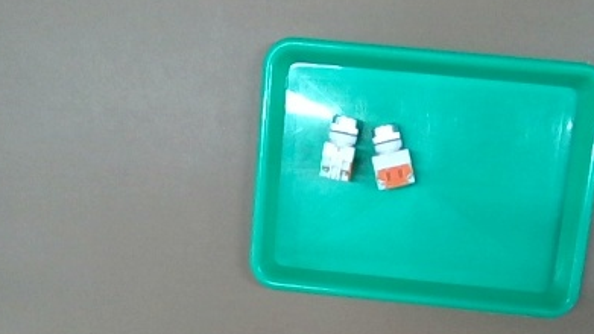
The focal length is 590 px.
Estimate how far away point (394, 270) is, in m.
0.62
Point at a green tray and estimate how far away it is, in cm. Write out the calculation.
Position in the image: (502, 132)
Edge pixels: (416, 303), (438, 52)
Span in the image = √((438 - 416)² + (303 - 52)²) = 252 px
Physical span ≈ 24.9 cm
Distance from the camera = focal length · physical span / span in the image = 590 · 24.9 / 252 = 58.3 cm
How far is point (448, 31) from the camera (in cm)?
58.2
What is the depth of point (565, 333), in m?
0.62
